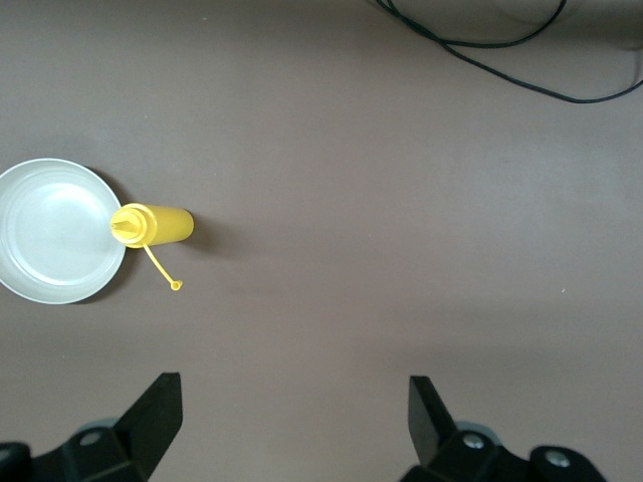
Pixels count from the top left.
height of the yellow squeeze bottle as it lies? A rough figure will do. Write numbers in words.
sixteen centimetres
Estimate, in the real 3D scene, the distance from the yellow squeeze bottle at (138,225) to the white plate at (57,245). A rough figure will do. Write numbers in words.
twenty-three centimetres
